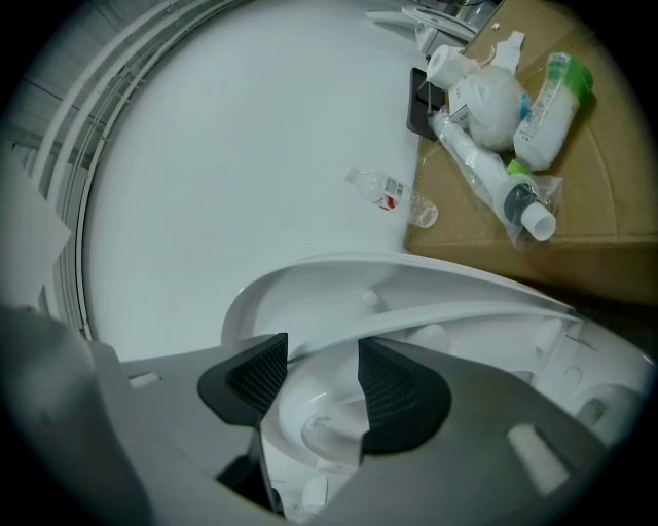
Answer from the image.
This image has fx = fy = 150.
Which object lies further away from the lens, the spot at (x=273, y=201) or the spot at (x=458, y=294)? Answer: Of the spot at (x=273, y=201) and the spot at (x=458, y=294), the one sitting further away is the spot at (x=273, y=201).
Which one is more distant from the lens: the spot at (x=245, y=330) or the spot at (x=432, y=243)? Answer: Measured from the camera, the farther of the spot at (x=245, y=330) and the spot at (x=432, y=243) is the spot at (x=432, y=243).
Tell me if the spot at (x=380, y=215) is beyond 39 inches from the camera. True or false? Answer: false
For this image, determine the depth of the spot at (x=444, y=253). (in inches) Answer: The spot at (x=444, y=253) has a depth from the camera of 10.5 inches.
